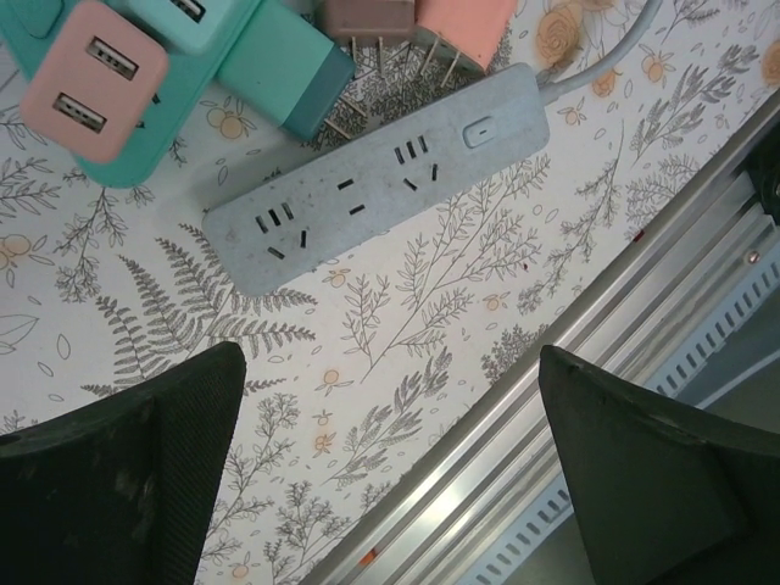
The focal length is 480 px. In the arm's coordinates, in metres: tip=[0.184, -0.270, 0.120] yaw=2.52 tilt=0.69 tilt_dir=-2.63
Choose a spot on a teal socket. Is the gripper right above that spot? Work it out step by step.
Teal socket: pixel (283, 67)
Going straight down, the gripper lands at: (320, 278)
Offset right in the picture ≈ -0.018 m
Offset up in the picture ≈ 0.096 m
Picture right, in the arm's axes = (cos(yaw), sin(yaw)) = (cos(2.52), sin(2.52)) = (-0.813, 0.582)
Picture up, in the arm's axes = (-sin(yaw), cos(yaw)) = (-0.582, -0.813)
Move = offset right × picture right + offset up × picture up = -0.018 × (-0.813, 0.582) + 0.096 × (-0.582, -0.813) = (-0.041, -0.089) m
New position = tip + move = (0.184, -0.270) + (-0.041, -0.089) = (0.143, -0.359) m
Length of the move = √((-0.041)² + (-0.089)²) = 0.098 m
Lined up (within 0.02 m)? 0.098 ≥ 0.02, so no
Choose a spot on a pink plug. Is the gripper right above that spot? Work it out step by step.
Pink plug: pixel (95, 82)
Going straight down, the gripper lands at: (320, 278)
Offset right in the picture ≈ -0.077 m
Offset up in the picture ≈ 0.080 m
Picture right, in the arm's axes = (cos(yaw), sin(yaw)) = (cos(2.52), sin(2.52)) = (-0.813, 0.582)
Picture up, in the arm's axes = (-sin(yaw), cos(yaw)) = (-0.582, -0.813)
Move = offset right × picture right + offset up × picture up = -0.077 × (-0.813, 0.582) + 0.080 × (-0.582, -0.813) = (0.016, -0.110) m
New position = tip + move = (0.184, -0.270) + (0.016, -0.110) = (0.200, -0.380) m
Length of the move = √(0.016² + (-0.110)²) = 0.111 m
Lined up (within 0.02 m)? 0.111 ≥ 0.02, so no
